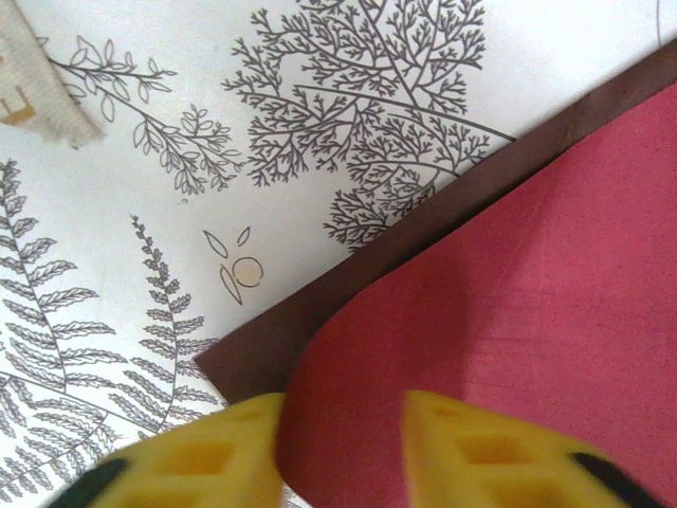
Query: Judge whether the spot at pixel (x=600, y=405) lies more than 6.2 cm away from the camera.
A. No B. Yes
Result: B.
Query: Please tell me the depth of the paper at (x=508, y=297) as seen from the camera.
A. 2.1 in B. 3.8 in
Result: B.
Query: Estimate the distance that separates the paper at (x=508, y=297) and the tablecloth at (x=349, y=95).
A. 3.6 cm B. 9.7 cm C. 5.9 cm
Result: C.
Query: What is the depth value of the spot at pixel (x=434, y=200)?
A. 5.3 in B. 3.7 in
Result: B.
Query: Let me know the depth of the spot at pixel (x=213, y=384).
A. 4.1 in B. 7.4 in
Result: A.
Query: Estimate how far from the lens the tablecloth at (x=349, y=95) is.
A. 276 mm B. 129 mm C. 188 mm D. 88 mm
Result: D.
